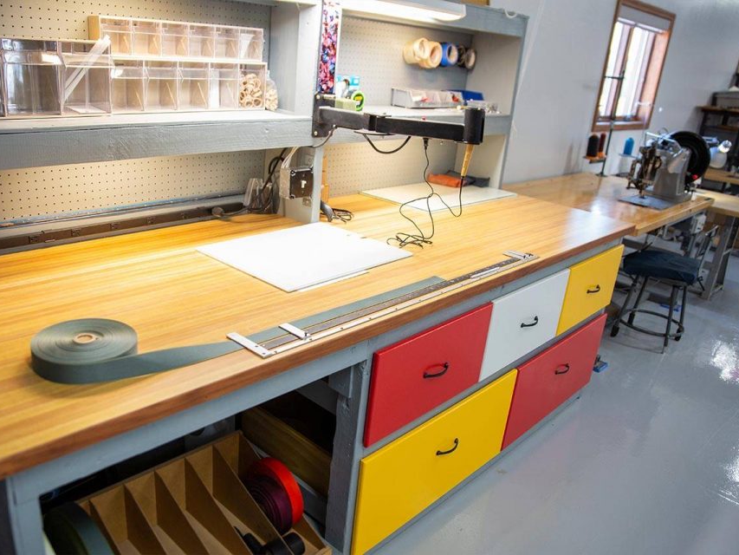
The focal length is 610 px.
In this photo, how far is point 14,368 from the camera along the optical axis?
1085 millimetres

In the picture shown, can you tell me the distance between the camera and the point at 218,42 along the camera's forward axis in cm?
180

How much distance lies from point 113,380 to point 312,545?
2.80 feet

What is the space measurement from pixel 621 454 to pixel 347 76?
72.8 inches

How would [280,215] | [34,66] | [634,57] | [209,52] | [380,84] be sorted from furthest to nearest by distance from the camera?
[634,57] → [380,84] → [280,215] → [209,52] → [34,66]

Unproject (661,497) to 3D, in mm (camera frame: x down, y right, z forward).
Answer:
(799, 1062, 2235)

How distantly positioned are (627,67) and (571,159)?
4.50 feet

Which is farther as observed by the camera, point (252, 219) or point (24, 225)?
point (252, 219)

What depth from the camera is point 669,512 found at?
7.09 ft

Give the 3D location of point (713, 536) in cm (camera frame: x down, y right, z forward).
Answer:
(88, 116, 208)

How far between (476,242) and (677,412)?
1.48 meters

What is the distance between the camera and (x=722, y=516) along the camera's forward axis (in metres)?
2.18

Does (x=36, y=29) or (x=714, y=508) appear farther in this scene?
(x=714, y=508)

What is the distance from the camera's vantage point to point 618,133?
4800 millimetres

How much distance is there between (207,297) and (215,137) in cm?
48

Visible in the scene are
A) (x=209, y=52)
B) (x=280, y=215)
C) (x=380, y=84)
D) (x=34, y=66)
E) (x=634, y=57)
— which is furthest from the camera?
(x=634, y=57)

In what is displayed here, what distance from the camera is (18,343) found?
1171 millimetres

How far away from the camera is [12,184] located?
5.23ft

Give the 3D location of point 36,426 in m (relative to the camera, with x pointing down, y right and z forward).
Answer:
(0.23, -0.51, 0.94)

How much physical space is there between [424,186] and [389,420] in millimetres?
1478

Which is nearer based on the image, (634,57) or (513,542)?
(513,542)

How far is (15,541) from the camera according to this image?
3.17 feet

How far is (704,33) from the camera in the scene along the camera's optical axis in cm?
546
